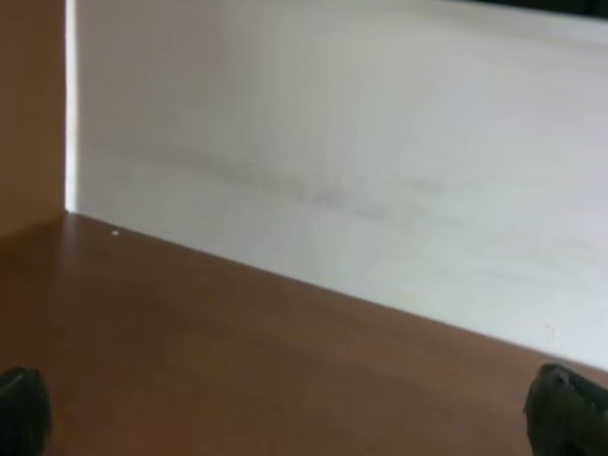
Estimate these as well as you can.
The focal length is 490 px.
Prompt: Give the depth of pixel (18, 87) relative to the camera. (in cm) Digits only.
Response: 63.8

Prompt: Range to pixel (220, 253)? (in cm) Digits only.
Response: 72.9

Prompt: Can you tell me whether pixel (28, 312) or pixel (187, 209) is closer to the camera?
Response: pixel (28, 312)

Prompt: Checking: how far is pixel (329, 273) from my camera right now? (in cm) Digits only.
Response: 68.5

